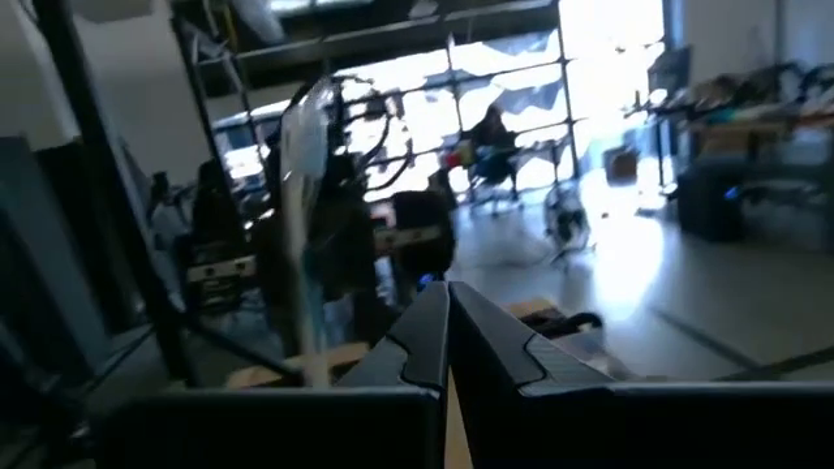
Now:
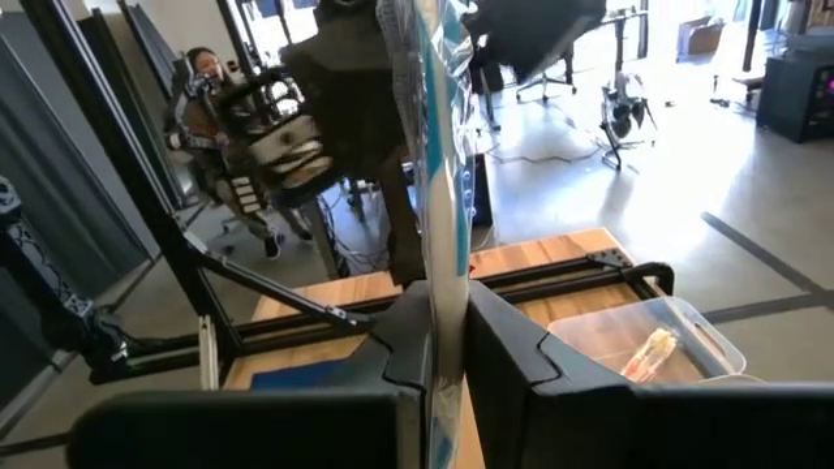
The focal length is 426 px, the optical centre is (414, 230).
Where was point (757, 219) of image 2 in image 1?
[689, 306]
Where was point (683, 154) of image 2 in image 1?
[621, 255]
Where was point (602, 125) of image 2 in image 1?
[548, 232]
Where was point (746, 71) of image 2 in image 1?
[662, 186]
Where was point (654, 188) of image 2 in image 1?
[600, 285]
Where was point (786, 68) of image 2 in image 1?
[693, 181]
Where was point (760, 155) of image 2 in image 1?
[685, 254]
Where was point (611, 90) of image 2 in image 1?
[552, 202]
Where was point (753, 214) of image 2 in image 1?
[685, 302]
